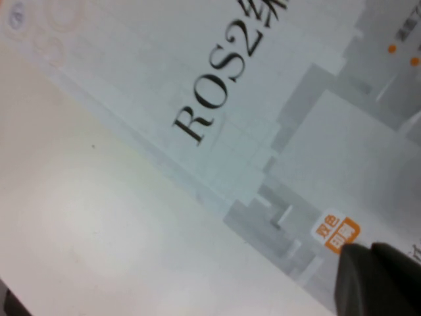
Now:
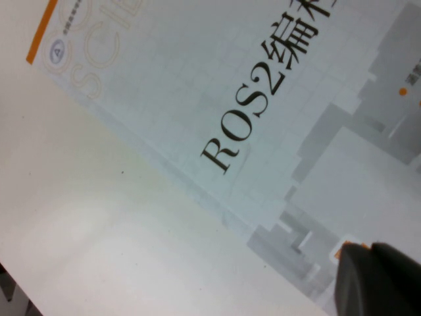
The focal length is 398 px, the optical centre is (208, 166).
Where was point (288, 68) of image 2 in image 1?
[266, 25]
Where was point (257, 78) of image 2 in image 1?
[233, 37]
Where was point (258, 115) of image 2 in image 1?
[234, 79]
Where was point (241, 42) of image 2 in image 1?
out of view
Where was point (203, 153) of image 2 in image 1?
[175, 122]
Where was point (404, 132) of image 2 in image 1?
[392, 94]
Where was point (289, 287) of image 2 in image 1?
[269, 266]
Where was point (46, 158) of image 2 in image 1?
[11, 134]
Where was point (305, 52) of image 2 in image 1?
[285, 7]
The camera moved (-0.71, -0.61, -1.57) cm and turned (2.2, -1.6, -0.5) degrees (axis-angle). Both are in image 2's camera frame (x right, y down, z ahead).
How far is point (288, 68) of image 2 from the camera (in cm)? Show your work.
Match in image 1: (266, 25)
Lens distortion: small
With the camera's turn undone = (266, 25) rotated by (-2.2, 1.6, 0.5) degrees = (278, 42)
Parallax in y = 42 - 68 = -26 px
Pixels from centre = 42 - 166 = -124 px
Depth = (focal length * move down - pixels from centre * move ahead) / parallax = (398 * (-0.61) - (-124) * (-1.57)) / (-26) = (-242.78 - 194.68) / (-26) = -437.46 / (-26) = 16.8 cm
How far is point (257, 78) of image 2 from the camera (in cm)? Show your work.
Match in image 1: (233, 37)
Lens distortion: small
With the camera's turn undone = (233, 37) rotated by (-2.2, 1.6, 0.5) degrees = (245, 54)
Parallax in y = 54 - 78 = -24 px
Pixels from centre = 54 - 166 = -112 px
Depth = (focal length * move down - pixels from centre * move ahead) / parallax = (398 * (-0.61) - (-112) * (-1.57)) / (-24) = (-242.78 - 175.84) / (-24) = -418.62 / (-24) = 17.4 cm
